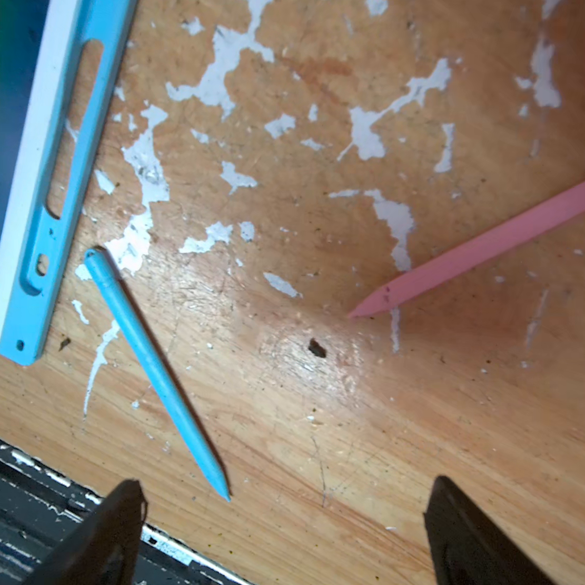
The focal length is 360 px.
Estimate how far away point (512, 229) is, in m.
0.12
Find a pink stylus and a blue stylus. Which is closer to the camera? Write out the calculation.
Pink stylus: pixel (530, 222), depth ≈ 12.0 cm
Blue stylus: pixel (155, 370), depth ≈ 14.7 cm
Comparison: 12.0 < 14.7
Closer to the camera: pink stylus
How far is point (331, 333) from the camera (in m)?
0.14
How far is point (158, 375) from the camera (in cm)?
14.7
